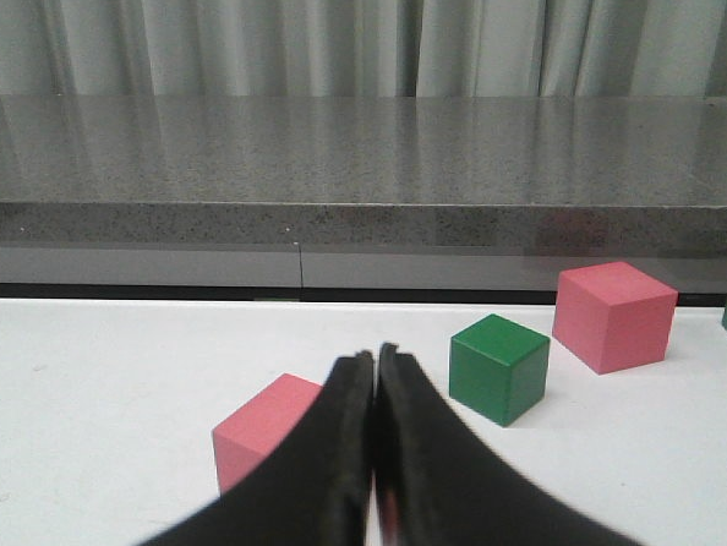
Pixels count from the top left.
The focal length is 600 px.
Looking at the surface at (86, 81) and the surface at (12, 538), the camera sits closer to the surface at (12, 538).
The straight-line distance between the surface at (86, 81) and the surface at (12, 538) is 97.4 cm.
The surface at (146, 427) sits 41.3 cm from the camera.
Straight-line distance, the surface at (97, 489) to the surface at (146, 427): 5.5 cm.
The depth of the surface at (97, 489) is 36.3 cm.
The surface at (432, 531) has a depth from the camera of 6.5 cm.
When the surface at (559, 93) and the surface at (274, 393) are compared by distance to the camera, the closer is the surface at (274, 393).
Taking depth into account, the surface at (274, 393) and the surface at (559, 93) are 89.2 cm apart.
